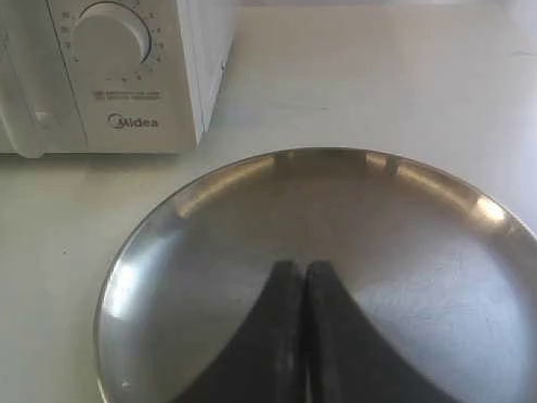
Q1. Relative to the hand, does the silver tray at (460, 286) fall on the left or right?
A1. Right

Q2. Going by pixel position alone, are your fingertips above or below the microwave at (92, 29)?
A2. Below

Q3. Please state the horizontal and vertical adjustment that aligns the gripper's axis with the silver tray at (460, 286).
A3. Right by 91 mm, down by 91 mm

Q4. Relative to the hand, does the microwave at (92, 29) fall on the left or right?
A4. Left

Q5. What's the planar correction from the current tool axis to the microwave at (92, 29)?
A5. Left by 121 mm, up by 35 mm

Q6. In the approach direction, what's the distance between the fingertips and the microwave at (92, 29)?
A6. 234 mm

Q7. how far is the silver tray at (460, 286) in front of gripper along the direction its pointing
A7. 148 mm

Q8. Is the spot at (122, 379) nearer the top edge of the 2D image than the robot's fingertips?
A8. No

